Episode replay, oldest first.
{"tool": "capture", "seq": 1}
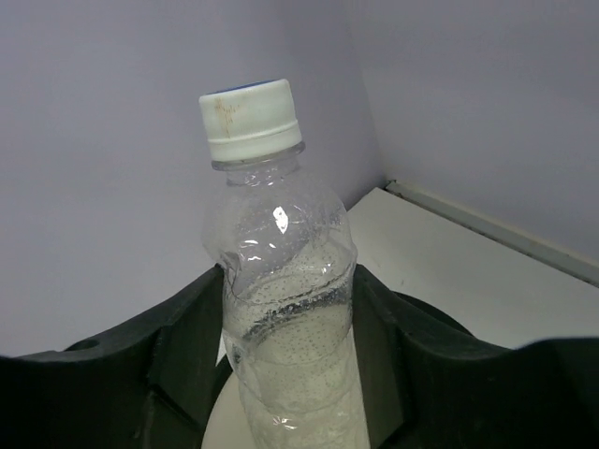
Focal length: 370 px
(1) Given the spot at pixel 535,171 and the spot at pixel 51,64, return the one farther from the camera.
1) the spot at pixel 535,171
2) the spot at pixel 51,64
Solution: 1
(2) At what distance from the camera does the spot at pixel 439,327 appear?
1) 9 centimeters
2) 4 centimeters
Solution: 1
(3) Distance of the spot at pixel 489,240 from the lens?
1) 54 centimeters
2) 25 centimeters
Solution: 1
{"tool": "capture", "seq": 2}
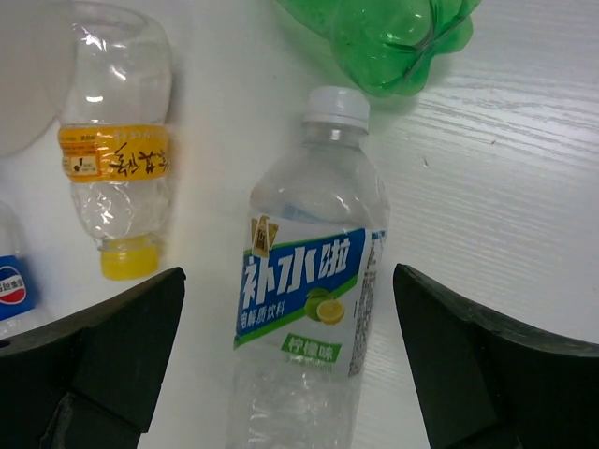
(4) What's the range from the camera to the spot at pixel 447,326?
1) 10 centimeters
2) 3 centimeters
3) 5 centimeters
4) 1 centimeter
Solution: 1
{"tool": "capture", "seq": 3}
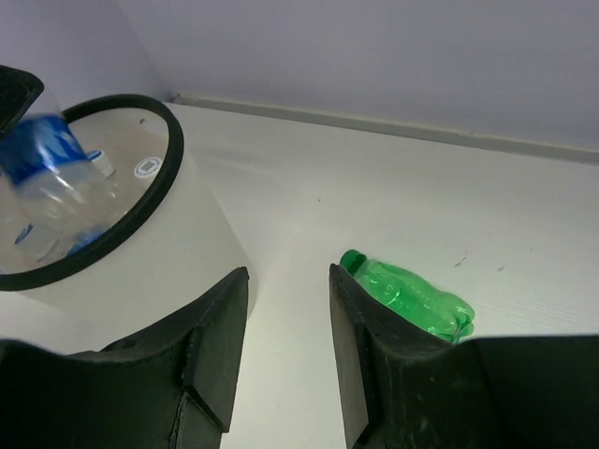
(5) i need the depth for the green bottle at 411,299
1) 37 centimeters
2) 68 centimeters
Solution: 1
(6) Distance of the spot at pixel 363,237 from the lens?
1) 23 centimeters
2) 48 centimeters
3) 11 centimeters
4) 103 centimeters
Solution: 2
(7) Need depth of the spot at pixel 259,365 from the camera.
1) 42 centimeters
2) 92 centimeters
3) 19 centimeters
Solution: 1
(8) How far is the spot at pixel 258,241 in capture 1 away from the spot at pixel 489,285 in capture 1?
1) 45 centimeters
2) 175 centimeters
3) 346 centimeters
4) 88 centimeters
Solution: 1
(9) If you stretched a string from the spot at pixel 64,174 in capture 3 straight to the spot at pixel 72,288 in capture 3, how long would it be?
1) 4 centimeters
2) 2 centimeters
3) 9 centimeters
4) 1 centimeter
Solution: 3
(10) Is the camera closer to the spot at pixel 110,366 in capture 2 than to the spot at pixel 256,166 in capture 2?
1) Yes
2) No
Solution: 1
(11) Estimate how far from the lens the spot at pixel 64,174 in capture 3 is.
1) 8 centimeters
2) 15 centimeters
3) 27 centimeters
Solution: 3
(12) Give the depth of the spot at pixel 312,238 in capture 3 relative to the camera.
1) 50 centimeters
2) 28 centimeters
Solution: 1
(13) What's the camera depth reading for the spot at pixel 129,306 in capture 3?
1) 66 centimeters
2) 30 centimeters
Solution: 2
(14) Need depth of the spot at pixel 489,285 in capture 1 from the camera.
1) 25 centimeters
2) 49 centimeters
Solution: 2
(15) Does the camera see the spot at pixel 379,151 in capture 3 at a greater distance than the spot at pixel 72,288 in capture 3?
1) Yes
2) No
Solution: 1
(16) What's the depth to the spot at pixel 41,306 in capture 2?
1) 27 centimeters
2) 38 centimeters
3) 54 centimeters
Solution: 1
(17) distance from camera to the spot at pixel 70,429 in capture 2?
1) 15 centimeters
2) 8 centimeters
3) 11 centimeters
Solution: 2
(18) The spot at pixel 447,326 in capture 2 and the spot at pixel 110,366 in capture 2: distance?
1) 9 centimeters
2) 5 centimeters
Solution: 1
